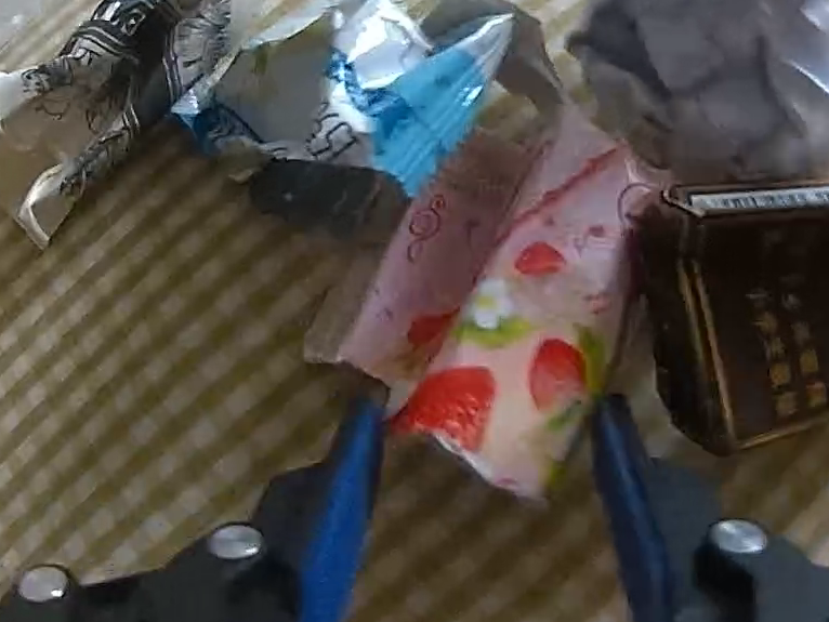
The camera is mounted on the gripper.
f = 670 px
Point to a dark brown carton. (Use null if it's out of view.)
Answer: (799, 304)
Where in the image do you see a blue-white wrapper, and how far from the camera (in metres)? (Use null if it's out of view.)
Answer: (355, 98), 0.111m
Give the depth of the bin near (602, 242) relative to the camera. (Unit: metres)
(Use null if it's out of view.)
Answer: null
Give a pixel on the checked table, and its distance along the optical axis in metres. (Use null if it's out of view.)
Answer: (171, 326), 0.149m
